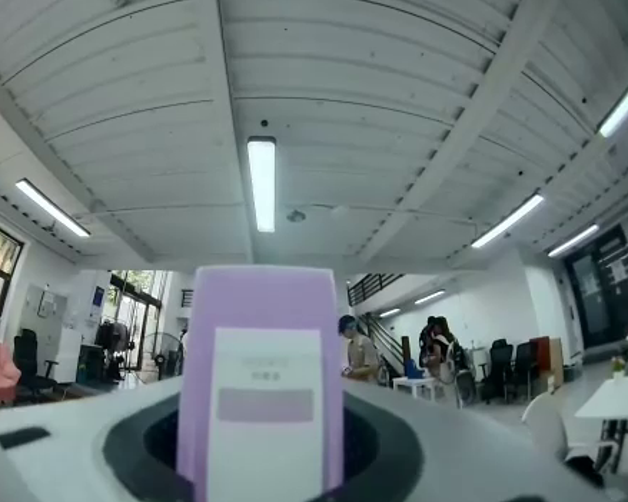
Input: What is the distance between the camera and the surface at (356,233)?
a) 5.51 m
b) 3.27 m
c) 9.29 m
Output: b) 3.27 m
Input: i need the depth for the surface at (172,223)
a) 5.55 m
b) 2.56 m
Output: b) 2.56 m
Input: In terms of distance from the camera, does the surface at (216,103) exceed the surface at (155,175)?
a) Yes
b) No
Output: b) No
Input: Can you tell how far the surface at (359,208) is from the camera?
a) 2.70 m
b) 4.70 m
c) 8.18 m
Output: a) 2.70 m
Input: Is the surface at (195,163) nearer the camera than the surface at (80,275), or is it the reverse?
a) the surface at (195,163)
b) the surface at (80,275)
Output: a) the surface at (195,163)
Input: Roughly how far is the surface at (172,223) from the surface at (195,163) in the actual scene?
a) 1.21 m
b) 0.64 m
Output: a) 1.21 m
